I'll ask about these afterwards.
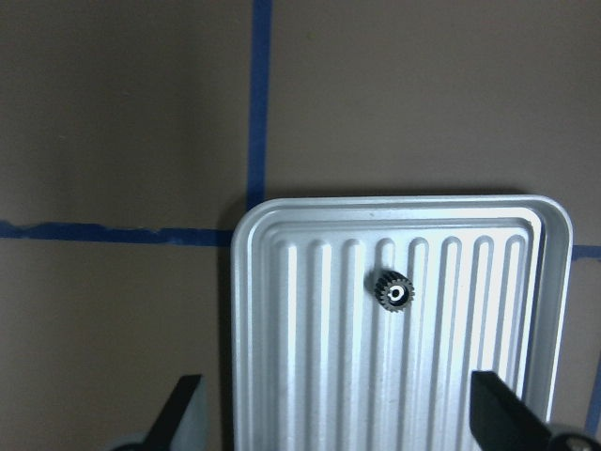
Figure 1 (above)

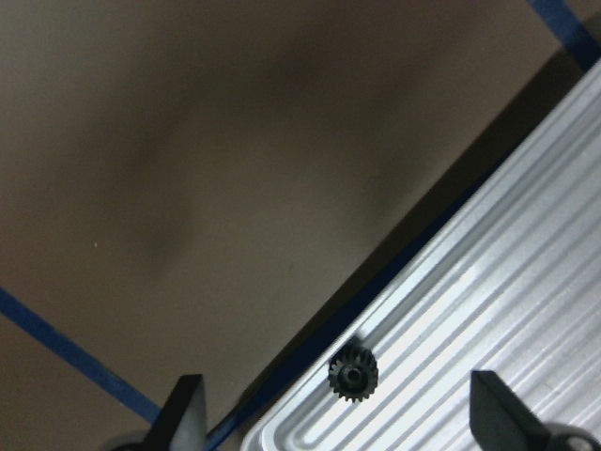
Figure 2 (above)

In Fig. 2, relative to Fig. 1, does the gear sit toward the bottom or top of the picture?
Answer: bottom
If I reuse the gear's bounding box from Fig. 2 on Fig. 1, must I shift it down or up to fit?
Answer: up
